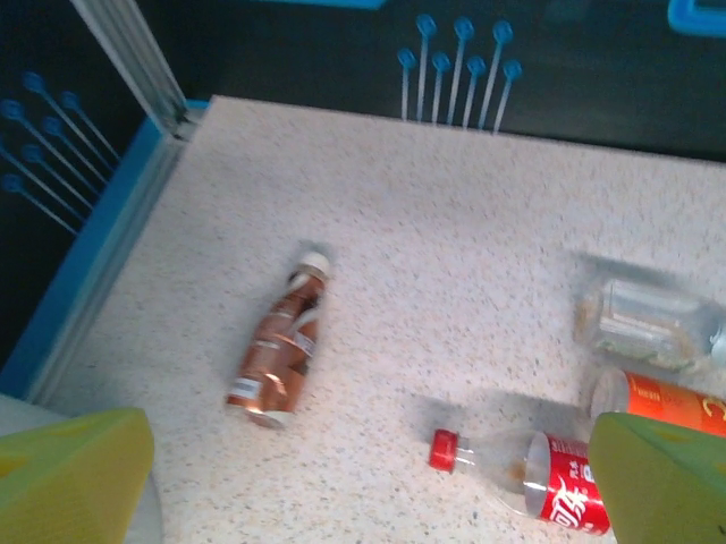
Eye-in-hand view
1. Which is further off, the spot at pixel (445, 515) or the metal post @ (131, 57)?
The metal post @ (131, 57)
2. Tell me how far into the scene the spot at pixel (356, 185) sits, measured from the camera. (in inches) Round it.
20 inches
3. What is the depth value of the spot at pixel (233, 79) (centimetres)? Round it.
55 centimetres
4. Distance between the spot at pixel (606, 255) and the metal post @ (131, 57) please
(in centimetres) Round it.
57 centimetres
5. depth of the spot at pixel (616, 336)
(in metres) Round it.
0.36 metres
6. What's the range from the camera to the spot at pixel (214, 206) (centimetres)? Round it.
50 centimetres
